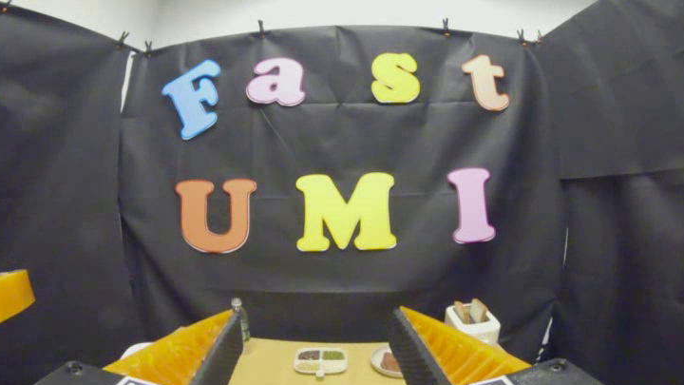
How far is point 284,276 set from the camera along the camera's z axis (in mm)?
1049

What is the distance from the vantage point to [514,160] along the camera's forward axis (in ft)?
3.659

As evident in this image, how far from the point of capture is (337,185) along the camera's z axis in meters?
1.110

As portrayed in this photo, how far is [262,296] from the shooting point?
1.034m

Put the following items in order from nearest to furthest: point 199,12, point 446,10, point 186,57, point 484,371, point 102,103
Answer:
point 484,371
point 102,103
point 186,57
point 446,10
point 199,12

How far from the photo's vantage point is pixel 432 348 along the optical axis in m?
0.104

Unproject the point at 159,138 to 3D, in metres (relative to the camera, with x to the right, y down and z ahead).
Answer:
(-0.745, -0.258, 1.075)

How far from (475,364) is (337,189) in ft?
3.372

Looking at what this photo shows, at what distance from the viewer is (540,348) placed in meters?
1.002

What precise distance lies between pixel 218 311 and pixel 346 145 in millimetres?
871

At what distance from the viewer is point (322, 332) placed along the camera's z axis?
1013 mm

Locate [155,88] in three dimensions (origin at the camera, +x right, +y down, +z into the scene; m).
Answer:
(-0.797, -0.520, 1.074)

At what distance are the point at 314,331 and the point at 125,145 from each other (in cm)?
111.6

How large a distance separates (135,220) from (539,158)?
1695 mm

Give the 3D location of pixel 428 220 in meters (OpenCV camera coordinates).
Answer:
(0.320, 0.113, 1.083)

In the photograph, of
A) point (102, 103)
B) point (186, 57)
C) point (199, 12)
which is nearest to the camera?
point (102, 103)

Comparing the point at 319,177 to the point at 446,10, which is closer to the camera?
the point at 319,177

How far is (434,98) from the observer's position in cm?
116.5

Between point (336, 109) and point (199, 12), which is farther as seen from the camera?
point (199, 12)

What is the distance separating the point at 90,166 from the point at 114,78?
46.1 centimetres

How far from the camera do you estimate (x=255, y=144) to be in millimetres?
1117

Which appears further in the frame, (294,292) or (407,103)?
(407,103)

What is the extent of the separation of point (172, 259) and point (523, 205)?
1421mm
